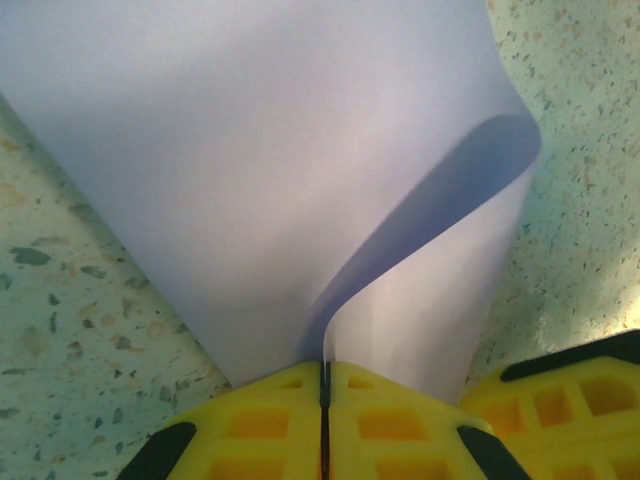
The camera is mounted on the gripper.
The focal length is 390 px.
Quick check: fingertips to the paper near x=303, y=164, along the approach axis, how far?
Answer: 11 millimeters from the fingertips.
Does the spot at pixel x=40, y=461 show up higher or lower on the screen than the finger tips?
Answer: The spot at pixel x=40, y=461 is lower in the photo.
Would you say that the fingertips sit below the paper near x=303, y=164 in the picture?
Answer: Yes.
